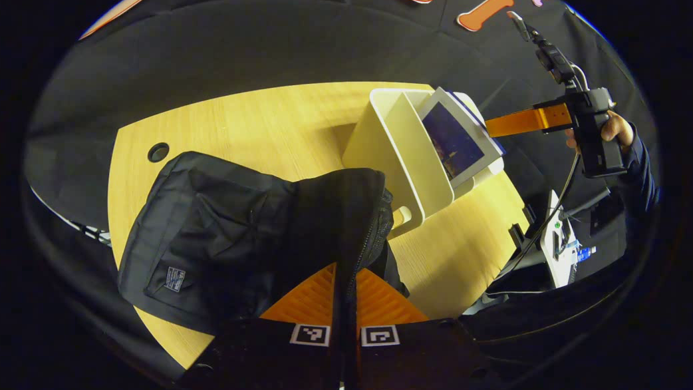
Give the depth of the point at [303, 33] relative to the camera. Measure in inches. Somewhere near 13 in.
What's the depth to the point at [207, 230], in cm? Maybe 28 cm.
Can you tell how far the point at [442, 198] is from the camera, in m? 0.36 m, roughly.
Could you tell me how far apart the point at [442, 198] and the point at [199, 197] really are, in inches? roughly 17 in
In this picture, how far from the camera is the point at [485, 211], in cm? Around 56 cm.
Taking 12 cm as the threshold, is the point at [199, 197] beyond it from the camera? Yes
